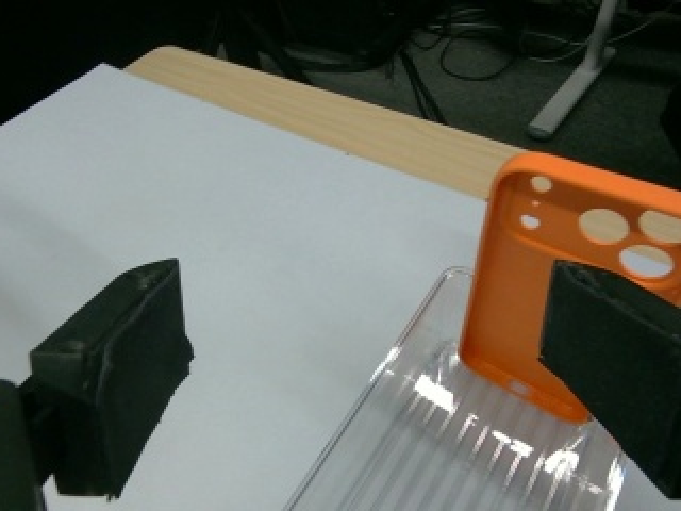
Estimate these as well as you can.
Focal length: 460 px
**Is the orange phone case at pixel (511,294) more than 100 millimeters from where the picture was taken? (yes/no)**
yes

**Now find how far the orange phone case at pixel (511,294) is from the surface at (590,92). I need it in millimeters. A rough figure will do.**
around 1488 millimeters

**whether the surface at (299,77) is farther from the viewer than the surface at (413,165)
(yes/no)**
yes

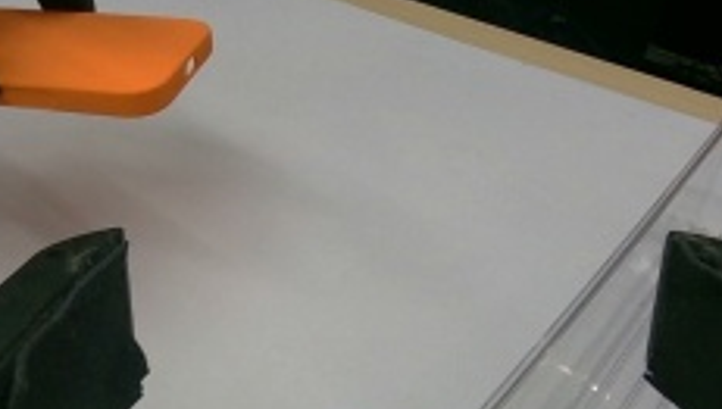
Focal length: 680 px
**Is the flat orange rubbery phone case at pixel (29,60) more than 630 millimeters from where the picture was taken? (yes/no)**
no

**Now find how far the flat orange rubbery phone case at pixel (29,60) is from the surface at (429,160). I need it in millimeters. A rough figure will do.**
around 210 millimeters

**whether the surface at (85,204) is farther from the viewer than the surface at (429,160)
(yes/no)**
no

